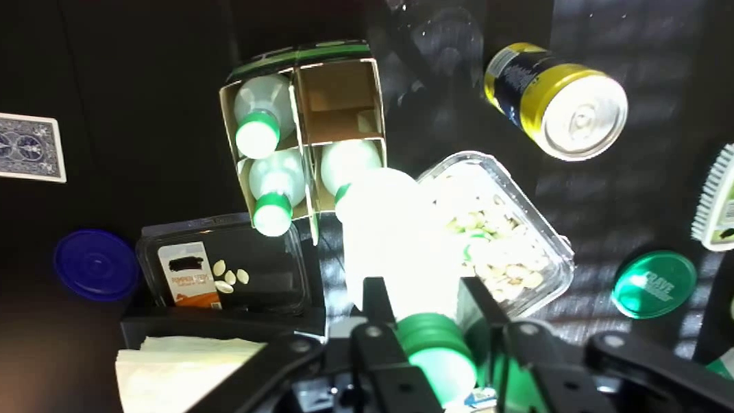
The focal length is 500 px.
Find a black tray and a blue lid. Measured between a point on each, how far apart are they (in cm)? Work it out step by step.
Black tray: pixel (262, 268), depth ≈ 54.4 cm
Blue lid: pixel (96, 265), depth ≈ 54.6 cm
Difference across the image ≈ 18.0 cm
Depth difference = 54.6 − 54.4 = 0.2 cm
Total distance = √(difference across the image² + depth difference²) = √(18.0² + 0.2²) = 18.0 cm
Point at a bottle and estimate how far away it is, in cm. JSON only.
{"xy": [395, 240], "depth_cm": 19.5}
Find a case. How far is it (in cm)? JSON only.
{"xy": [341, 86], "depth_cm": 36.2}
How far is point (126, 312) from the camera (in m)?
0.531
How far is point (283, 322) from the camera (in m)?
0.537
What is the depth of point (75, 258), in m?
0.543
